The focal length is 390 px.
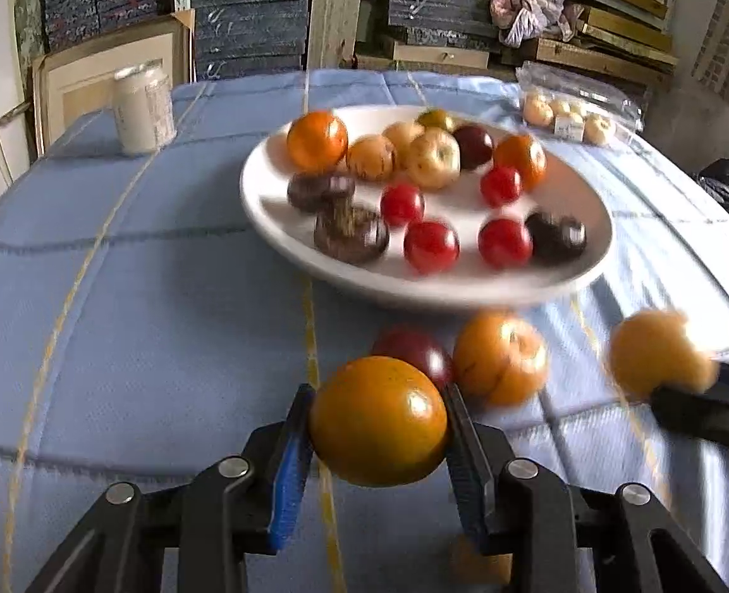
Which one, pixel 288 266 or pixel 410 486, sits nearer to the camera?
pixel 410 486

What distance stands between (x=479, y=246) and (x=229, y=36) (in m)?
1.27

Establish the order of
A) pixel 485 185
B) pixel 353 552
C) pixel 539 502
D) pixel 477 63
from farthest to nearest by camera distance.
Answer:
pixel 477 63 → pixel 485 185 → pixel 353 552 → pixel 539 502

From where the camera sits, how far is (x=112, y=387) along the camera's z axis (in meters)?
0.16

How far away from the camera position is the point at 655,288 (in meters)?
0.23

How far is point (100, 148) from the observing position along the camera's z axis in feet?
1.13

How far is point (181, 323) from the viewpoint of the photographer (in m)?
0.19

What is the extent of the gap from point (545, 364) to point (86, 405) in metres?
0.22

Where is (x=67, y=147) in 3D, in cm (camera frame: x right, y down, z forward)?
(-37.0, -18.3, 35.0)

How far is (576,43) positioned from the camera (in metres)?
1.02

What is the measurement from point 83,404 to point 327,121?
23.9 centimetres

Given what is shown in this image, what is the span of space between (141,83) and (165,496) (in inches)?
14.44

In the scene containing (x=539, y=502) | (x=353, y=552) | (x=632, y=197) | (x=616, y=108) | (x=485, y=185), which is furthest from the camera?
(x=616, y=108)

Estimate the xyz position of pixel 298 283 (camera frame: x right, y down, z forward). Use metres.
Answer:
(-0.037, -0.007, 0.216)

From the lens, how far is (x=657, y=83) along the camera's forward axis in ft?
3.56

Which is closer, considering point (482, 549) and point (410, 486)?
point (482, 549)

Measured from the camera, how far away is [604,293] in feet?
0.73

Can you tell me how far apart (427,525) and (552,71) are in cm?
56.5

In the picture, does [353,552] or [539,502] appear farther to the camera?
[353,552]

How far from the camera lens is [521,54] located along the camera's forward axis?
1.09 metres

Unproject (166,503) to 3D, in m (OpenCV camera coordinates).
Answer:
(-0.044, 0.045, 0.069)

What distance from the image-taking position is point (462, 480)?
84 mm

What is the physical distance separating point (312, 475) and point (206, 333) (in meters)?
0.09
